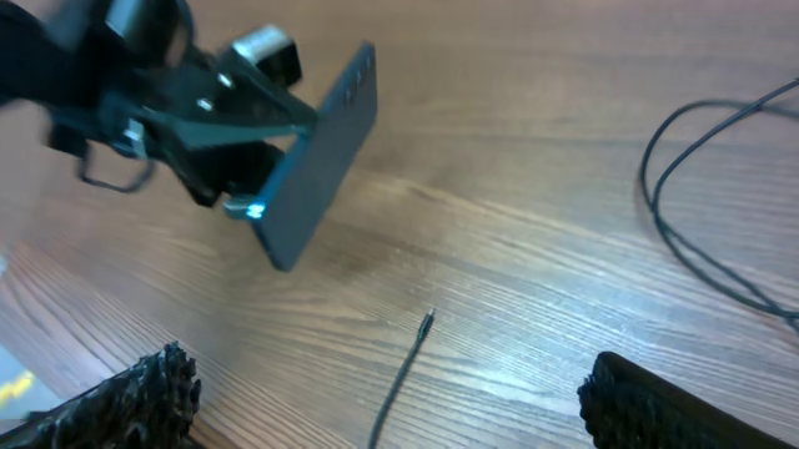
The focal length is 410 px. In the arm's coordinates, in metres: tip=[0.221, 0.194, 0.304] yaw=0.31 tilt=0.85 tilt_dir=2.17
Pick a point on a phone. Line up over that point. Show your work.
Phone: pixel (317, 157)
Going straight down, the gripper lands at: (504, 379)
Error right in the image ≈ -0.083 m
Error up in the image ≈ 0.125 m
Image right, in the arm's axes = (cos(yaw), sin(yaw)) = (cos(0.31), sin(0.31)) = (0.952, 0.305)
Image up, in the arm's axes = (-sin(yaw), cos(yaw)) = (-0.305, 0.952)
Move = error right × image right + error up × image up = -0.083 × (0.952, 0.305) + 0.125 × (-0.305, 0.952) = (-0.117, 0.094) m
New position = tip + move = (0.221, 0.194) + (-0.117, 0.094) = (0.104, 0.288) m
Distance to move = √((-0.117)² + 0.094²) = 0.150 m
Lined up already (within 0.02 m)? 0.150 ≥ 0.02, so no
